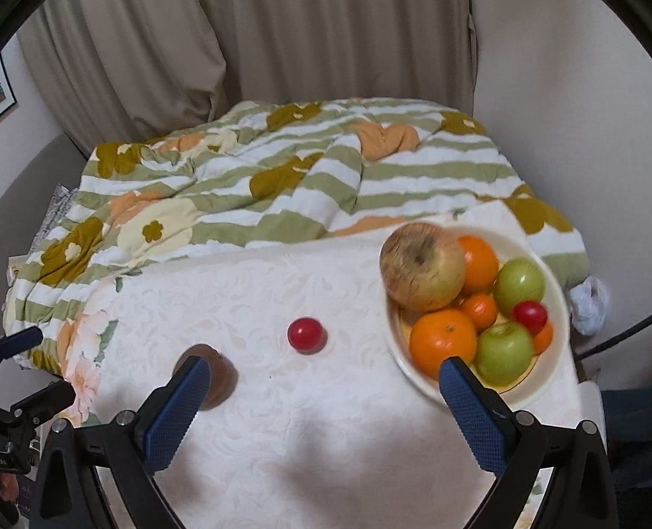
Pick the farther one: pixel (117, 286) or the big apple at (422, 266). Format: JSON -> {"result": "pixel (117, 286)"}
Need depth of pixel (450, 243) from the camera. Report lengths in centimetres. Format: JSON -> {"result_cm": 19.1}
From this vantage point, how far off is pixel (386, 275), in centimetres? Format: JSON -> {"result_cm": 20.9}
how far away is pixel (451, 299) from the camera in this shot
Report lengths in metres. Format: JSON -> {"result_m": 0.194}
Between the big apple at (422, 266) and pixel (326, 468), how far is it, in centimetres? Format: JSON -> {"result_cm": 18.0}
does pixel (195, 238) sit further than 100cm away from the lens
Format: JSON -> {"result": false}
